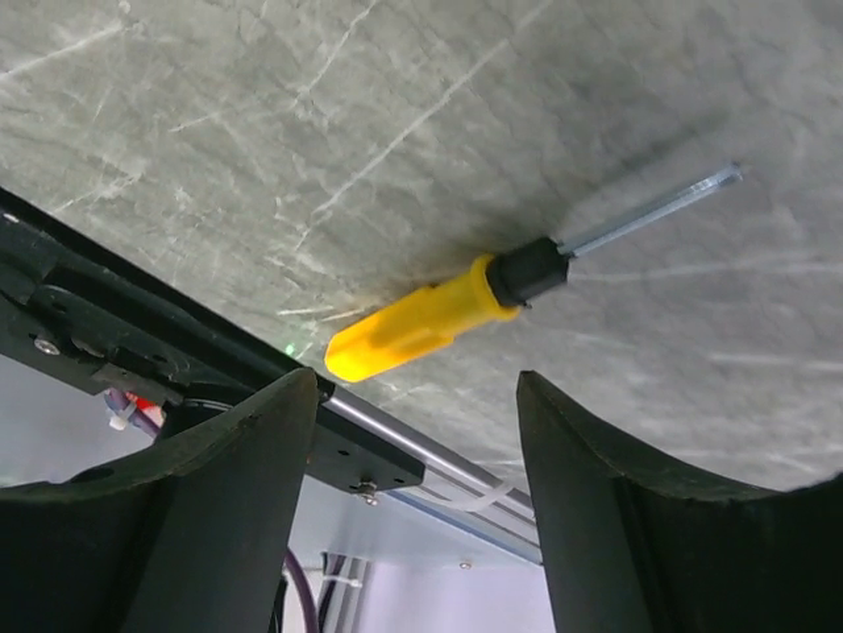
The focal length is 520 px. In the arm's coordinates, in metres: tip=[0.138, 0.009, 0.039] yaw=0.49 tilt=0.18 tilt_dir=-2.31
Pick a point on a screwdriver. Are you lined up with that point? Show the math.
Screwdriver: pixel (423, 322)
Spot straight below the gripper: (422, 337)
Error right in the image ≈ 0.000 m
Error up in the image ≈ 0.004 m
Image right, in the arm's axes = (cos(yaw), sin(yaw)) = (cos(0.49), sin(0.49)) = (0.882, 0.471)
Image up, in the arm's axes = (-sin(yaw), cos(yaw)) = (-0.471, 0.882)
Move = error right · image right + error up · image up = 0.000 · (0.882, 0.471) + 0.004 · (-0.471, 0.882) = (-0.002, 0.004) m
Target = tip + move = (0.138, 0.009) + (-0.002, 0.004) = (0.136, 0.013) m
Length of the move = √((-0.002)² + 0.004²) = 0.004 m
Lined up (within 0.02 m)? 0.004 < 0.02, so yes
